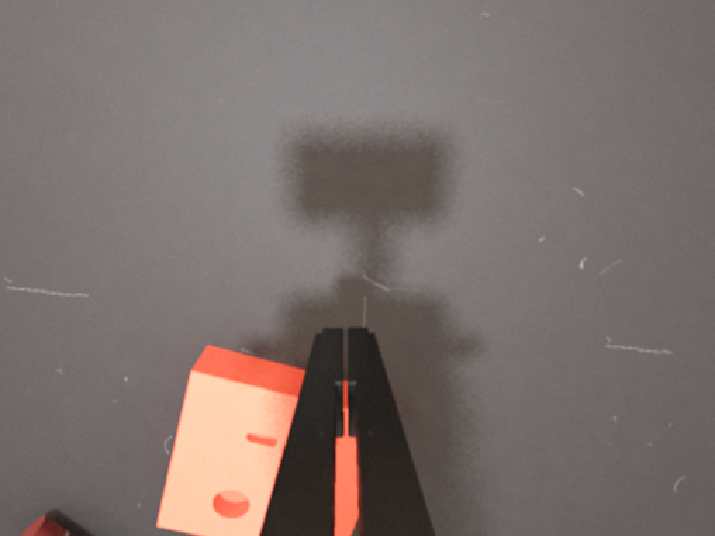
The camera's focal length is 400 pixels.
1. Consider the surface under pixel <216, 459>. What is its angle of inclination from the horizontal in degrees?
0
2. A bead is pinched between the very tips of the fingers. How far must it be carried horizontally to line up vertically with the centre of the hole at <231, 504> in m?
0.144
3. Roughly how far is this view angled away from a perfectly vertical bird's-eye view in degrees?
18
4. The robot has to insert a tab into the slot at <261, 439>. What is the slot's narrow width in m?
0.006
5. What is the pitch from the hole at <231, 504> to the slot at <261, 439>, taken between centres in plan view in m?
0.047
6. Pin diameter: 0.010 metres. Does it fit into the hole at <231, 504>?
Yep.
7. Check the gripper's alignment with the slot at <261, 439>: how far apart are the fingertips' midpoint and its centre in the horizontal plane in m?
0.097
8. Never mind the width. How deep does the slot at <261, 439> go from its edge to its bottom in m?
0.005
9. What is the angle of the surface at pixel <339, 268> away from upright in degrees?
90
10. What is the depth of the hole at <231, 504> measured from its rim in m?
0.010
